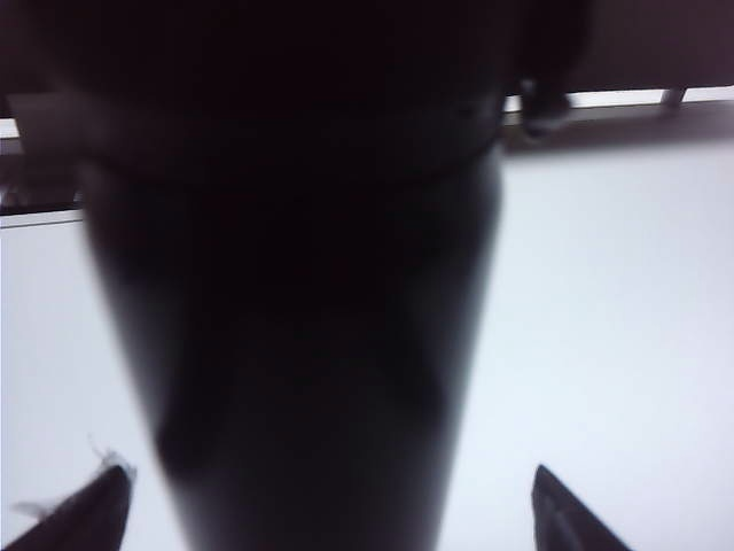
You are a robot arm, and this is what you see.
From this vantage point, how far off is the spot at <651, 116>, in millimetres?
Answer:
633 millimetres
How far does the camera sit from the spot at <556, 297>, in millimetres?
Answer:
337 millimetres
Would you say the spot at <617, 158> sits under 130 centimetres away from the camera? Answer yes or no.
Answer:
Yes
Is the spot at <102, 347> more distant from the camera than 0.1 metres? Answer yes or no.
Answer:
Yes
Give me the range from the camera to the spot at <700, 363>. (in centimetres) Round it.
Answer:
29 centimetres
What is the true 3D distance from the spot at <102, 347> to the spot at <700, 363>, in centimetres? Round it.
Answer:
33 centimetres
